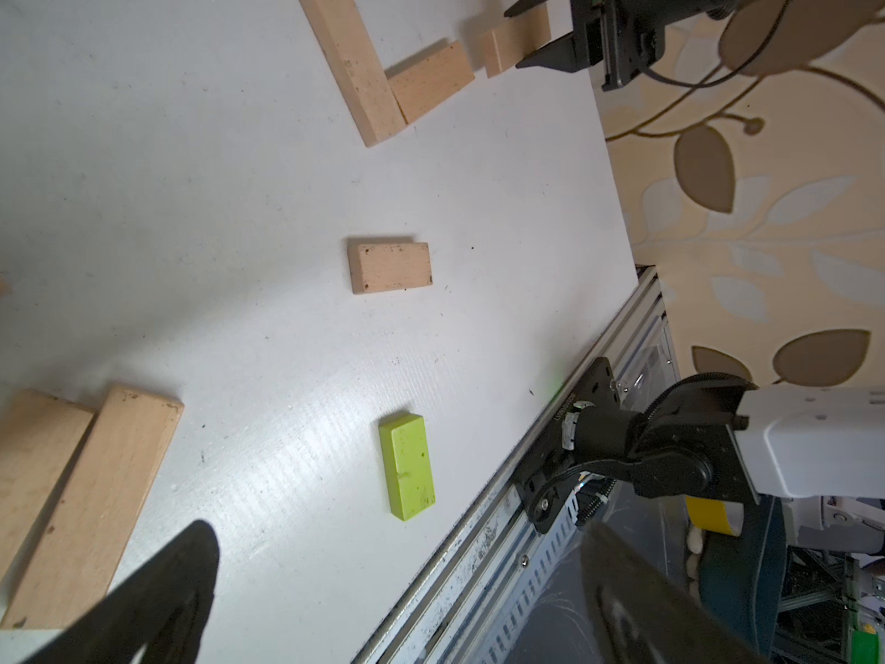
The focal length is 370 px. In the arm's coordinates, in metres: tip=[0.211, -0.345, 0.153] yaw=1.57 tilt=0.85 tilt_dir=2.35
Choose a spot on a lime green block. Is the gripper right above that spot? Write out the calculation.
Lime green block: at (403, 436)
Going straight down, the gripper lands at: (244, 451)
Gap right in the image ≈ 0.096 m
Gap up in the image ≈ -0.002 m
Image right, in the arm's axes = (cos(yaw), sin(yaw)) = (cos(1.57), sin(1.57)) = (0.001, 1.000)
Image up, in the arm's axes = (-sin(yaw), cos(yaw)) = (-1.000, 0.001)
Move = gap right · image right + gap up · image up = 0.096 · (0.001, 1.000) + (-0.002) · (-1.000, 0.001) = (0.002, 0.096) m
Goal = tip + move = (0.211, -0.345) + (0.002, 0.096) = (0.213, -0.249) m
Length of the move = √(0.002² + 0.096²) = 0.096 m
Lined up (within 0.02 m)? 0.096 ≥ 0.02, so no
